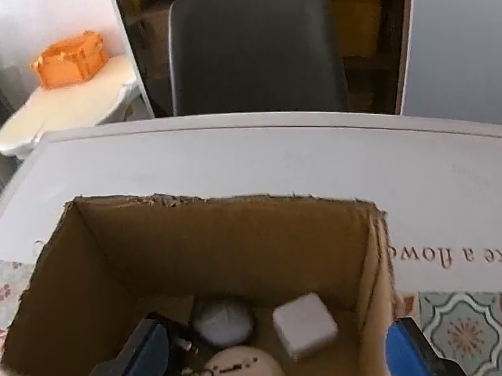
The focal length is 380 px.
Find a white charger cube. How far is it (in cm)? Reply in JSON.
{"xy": [304, 324], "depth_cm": 30.3}
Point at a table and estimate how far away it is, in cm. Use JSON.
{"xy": [452, 186], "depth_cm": 43.6}
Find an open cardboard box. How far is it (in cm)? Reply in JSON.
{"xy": [76, 296], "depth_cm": 27.0}
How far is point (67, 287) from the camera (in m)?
0.259
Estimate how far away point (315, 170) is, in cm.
47.4
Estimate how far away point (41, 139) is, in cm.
61.5
